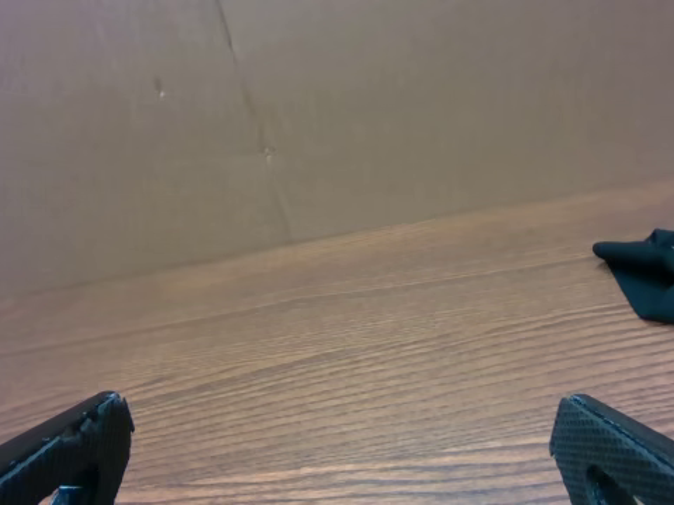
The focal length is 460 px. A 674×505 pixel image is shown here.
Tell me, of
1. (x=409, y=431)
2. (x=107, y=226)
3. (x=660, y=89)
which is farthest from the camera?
(x=107, y=226)

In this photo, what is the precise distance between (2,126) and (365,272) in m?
0.498

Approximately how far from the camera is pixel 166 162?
23.43 inches

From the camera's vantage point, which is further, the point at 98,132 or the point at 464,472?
the point at 98,132

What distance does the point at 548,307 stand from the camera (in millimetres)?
400

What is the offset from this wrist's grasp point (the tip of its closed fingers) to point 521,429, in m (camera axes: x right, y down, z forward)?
(0.120, 0.082, 0.201)

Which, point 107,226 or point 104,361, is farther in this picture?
point 107,226

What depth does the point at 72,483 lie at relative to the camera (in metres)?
0.079

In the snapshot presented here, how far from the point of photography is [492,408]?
12.46 inches

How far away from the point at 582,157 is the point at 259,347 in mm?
465

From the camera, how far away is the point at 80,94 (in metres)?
0.557

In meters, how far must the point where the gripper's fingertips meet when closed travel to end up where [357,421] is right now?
0.255

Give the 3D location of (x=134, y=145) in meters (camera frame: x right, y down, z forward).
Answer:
(-0.261, -0.138, 0.585)

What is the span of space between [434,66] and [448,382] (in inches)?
14.58

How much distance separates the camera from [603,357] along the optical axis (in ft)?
1.101

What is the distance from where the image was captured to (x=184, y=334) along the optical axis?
497 mm

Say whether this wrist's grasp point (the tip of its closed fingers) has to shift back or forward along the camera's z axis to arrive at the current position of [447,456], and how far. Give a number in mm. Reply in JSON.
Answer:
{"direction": "forward", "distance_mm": 195}

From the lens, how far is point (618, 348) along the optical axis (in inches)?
13.35

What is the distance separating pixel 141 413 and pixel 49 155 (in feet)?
1.282

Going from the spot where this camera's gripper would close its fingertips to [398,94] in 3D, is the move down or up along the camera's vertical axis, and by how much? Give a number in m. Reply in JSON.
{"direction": "up", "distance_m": 0.226}

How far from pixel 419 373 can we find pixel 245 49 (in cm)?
41.2

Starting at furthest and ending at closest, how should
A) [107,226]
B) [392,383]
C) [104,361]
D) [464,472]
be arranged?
1. [107,226]
2. [104,361]
3. [392,383]
4. [464,472]

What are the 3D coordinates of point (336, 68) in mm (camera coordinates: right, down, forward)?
(-1, -219, 538)

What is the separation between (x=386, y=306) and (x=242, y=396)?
0.164 m

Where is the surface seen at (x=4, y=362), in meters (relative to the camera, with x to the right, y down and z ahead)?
(-0.385, 0.128, 0.527)

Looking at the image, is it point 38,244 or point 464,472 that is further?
point 38,244

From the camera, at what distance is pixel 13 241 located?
65.6 centimetres
